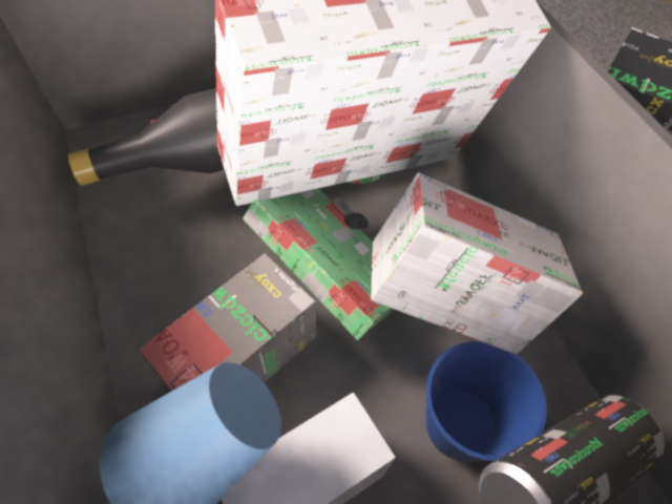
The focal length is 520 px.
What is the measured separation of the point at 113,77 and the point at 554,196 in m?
0.466

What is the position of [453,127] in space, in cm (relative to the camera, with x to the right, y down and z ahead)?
(9.9, -10.5, 44.3)

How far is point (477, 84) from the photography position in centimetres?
39.1

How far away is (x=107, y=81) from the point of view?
57.1 centimetres

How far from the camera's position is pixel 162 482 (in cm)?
27.6

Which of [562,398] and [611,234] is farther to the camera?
[562,398]

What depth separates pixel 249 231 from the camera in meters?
0.534

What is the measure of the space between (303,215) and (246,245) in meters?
0.091

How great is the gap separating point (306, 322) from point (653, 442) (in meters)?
0.258

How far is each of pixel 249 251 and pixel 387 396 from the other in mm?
194

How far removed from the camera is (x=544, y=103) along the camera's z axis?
0.404 m

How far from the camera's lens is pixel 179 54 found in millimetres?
577

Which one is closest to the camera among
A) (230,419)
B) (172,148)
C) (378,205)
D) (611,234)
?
(230,419)

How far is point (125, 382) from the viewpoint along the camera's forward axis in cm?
44.8

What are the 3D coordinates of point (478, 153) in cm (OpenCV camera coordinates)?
(14.0, -9.7, 51.6)

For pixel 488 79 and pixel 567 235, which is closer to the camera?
pixel 488 79

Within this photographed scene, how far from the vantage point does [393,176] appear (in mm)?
577
